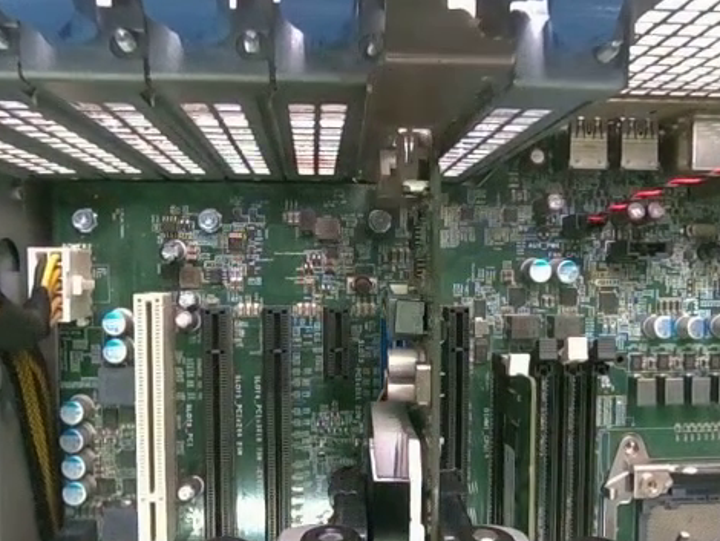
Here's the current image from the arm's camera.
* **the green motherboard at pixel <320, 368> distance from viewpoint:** 21.0 cm.
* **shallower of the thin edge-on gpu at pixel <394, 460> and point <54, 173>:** The thin edge-on gpu at pixel <394, 460>.
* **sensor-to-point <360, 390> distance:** 21.0 cm.
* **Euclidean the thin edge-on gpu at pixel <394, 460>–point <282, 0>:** 9.2 cm.
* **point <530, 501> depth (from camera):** 18.2 cm.
